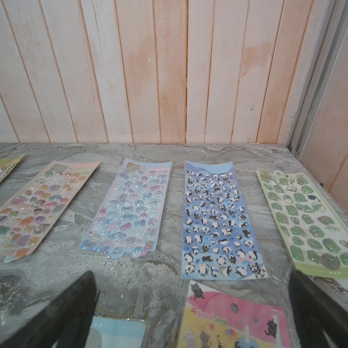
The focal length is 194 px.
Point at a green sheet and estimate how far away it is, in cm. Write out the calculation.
Pixel: (315, 222)
Edges: (260, 169), (346, 279)
Span in pixels = √((346 − 260)² + (279 − 169)²) = 140 px
True span ≈ 20.4 cm
Distance from the camera = focal length × true span ÷ span in pixels = 194 × 20.4 ÷ 140 = 28.3 cm
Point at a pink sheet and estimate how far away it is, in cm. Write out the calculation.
Pixel: (234, 319)
Edges: (183, 314), (285, 314)
Span in pixels = 285 − 183 = 102 px
True span ≈ 9.9 cm
Distance from the camera = focal length × true span ÷ span in pixels = 194 × 9.9 ÷ 102 = 18.8 cm
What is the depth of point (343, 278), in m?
0.216
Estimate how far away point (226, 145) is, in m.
0.476
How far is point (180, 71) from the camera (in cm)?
43.0
